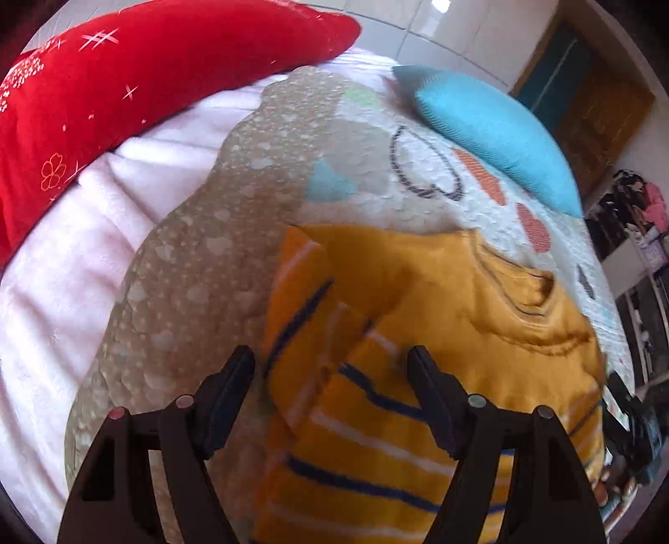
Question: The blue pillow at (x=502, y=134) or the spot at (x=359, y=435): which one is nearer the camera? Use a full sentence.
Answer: Measured from the camera, the closer of the blue pillow at (x=502, y=134) and the spot at (x=359, y=435) is the spot at (x=359, y=435).

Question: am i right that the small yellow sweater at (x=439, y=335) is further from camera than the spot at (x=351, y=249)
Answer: nope

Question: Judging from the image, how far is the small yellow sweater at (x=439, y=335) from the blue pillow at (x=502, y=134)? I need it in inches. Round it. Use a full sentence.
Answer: The distance from the small yellow sweater at (x=439, y=335) to the blue pillow at (x=502, y=134) is 15 in.

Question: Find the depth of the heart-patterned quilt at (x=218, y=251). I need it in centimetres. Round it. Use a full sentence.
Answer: The heart-patterned quilt at (x=218, y=251) sits 15 cm from the camera.

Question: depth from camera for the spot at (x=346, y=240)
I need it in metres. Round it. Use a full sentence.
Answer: The distance between the lens and the spot at (x=346, y=240) is 0.15 m.

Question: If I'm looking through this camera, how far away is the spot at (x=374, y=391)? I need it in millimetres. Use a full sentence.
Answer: The depth of the spot at (x=374, y=391) is 98 mm.

